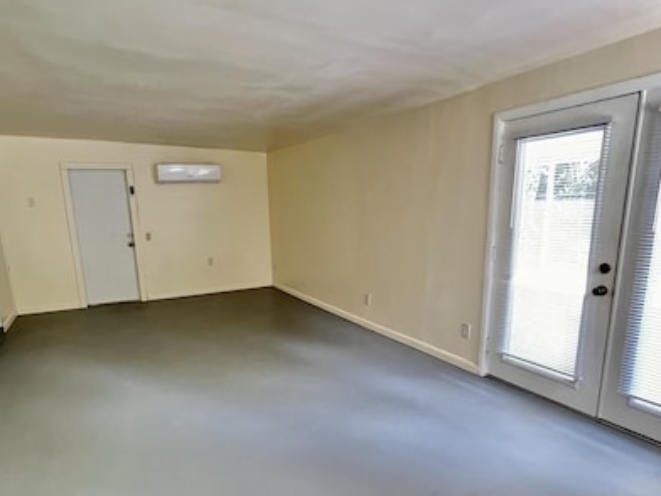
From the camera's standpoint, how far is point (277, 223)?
22.1ft

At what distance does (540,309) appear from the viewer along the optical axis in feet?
9.75

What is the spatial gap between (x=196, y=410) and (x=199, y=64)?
2.15m

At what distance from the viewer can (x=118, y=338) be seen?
420 centimetres

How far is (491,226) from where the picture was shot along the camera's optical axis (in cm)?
327

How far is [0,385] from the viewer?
295 centimetres

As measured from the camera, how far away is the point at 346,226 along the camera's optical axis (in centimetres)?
498

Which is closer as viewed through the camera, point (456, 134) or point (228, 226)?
point (456, 134)

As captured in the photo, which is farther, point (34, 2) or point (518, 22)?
point (518, 22)

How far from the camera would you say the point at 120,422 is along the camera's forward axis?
2474mm

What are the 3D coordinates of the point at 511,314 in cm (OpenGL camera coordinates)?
(128, -50, -317)

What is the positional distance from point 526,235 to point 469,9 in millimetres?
1522

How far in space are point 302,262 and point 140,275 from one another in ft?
7.70

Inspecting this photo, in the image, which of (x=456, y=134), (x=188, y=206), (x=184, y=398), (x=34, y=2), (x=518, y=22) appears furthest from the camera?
(x=188, y=206)

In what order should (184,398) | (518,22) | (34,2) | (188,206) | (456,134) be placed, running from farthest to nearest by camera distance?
(188,206), (456,134), (184,398), (518,22), (34,2)

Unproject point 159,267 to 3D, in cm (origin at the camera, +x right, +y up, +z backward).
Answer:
(-253, -31, -613)

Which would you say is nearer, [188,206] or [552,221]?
[552,221]

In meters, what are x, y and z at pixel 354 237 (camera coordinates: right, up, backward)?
(0.24, 0.09, -4.84)

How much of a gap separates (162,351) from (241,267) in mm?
3113

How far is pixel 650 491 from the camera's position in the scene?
1.97 meters

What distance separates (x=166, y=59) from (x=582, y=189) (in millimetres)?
2540

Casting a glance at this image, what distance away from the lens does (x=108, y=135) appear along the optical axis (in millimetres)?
5220

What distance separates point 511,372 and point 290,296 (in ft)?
12.1
